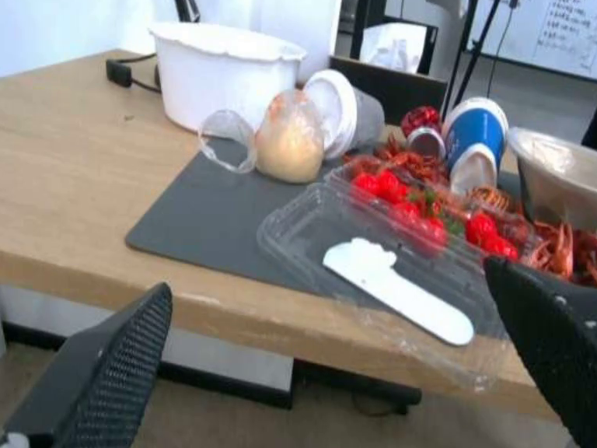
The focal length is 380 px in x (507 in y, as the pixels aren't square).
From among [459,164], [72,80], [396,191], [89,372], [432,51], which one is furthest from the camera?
[432,51]

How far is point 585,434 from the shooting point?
3.05 inches

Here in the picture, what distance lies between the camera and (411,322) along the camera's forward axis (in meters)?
0.272

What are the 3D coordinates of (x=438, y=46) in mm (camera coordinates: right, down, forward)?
(925, -868, 2526)

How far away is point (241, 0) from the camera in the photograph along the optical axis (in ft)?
2.596

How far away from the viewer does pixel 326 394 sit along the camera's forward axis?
1.197 meters

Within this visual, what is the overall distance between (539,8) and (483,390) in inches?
106.32

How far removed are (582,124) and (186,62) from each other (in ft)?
10.490

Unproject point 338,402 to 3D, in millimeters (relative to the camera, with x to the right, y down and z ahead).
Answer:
(131, 428, 1184)

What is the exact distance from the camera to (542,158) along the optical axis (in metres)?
0.520

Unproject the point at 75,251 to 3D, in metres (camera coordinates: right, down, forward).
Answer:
(-0.160, 0.015, 0.270)

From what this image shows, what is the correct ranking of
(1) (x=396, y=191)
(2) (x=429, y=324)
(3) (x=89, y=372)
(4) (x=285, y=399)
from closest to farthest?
(3) (x=89, y=372), (2) (x=429, y=324), (1) (x=396, y=191), (4) (x=285, y=399)

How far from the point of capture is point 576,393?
3.12 inches

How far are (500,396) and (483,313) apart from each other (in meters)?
0.053

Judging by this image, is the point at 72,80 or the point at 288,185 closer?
the point at 288,185

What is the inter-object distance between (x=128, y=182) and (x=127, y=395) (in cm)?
31.2

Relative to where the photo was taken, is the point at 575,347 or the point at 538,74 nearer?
the point at 575,347

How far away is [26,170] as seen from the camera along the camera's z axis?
0.354m

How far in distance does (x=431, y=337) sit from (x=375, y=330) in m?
0.040

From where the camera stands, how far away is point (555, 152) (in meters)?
0.524

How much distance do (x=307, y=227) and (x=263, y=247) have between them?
0.176 feet

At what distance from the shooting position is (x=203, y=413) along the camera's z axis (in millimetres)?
1068
